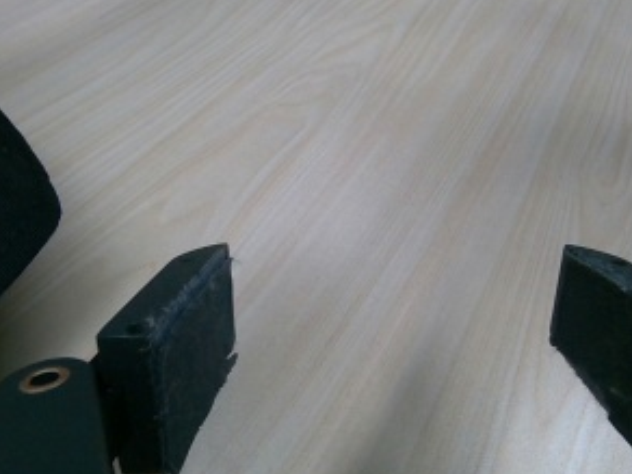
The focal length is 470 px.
**Question:** Compute the depth of pixel (464,241) in camera coordinates. A rough figure will do.
**Answer:** Looks like 21 cm.

**Question:** Looking at this photo, what's the depth of pixel (332,42)? A rough figure will do.
**Answer:** 32 cm or so.

**Question:** If I drew a straight line from pixel (219,327) to pixel (81,314), how long would it be? A rough figure will do.
**Answer:** Approximately 13 cm.

**Question:** Is the distance from the camera to pixel (81,314) greater than the distance to pixel (115,165)? Reply YES or NO.
**Answer:** NO

**Question:** I'm wondering how far pixel (332,42) is from pixel (91,332). A rough figure will do.
**Answer:** That's roughly 23 cm.

**Question:** If you measured from the camera, would pixel (219,327) or pixel (343,336) be closer?
**Answer:** Pixel (219,327).

**Question:** What distance is there between pixel (343,336) and pixel (115,165)? A rough figure will do.
**Answer:** Best guess: 15 cm.

